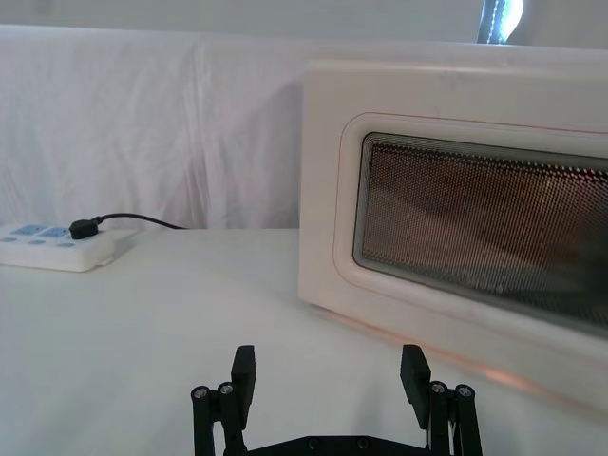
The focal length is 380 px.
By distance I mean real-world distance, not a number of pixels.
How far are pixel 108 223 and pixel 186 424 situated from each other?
1.573ft

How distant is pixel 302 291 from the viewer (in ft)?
1.306

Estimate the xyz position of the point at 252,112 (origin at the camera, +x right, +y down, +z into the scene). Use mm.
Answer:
(-91, -191, 623)

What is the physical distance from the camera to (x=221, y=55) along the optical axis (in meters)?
0.591

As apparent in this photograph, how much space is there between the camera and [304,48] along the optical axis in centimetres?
60.4

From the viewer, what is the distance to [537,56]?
25.44 inches

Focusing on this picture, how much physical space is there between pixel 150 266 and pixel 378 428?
35.5cm

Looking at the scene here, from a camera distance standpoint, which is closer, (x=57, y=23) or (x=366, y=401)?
(x=366, y=401)

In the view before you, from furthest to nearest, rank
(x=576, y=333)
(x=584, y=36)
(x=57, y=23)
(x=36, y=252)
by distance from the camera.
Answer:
(x=584, y=36)
(x=57, y=23)
(x=36, y=252)
(x=576, y=333)

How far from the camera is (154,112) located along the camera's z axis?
2.004 feet

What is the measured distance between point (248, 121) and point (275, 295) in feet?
1.069

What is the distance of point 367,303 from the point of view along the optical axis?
0.367 metres

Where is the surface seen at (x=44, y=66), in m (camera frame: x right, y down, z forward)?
(-0.406, -0.250, 0.575)

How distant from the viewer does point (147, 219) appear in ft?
2.116

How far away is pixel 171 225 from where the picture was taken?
664 mm

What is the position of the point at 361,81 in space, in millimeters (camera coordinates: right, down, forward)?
(45, -121, 311)

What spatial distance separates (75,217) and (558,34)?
3.543 feet

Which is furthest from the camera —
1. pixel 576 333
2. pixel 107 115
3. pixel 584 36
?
pixel 584 36

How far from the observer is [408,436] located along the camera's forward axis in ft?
0.869

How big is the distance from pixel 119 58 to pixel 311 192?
437 mm

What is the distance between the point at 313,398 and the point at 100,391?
6.72 inches

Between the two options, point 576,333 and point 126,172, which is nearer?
point 576,333
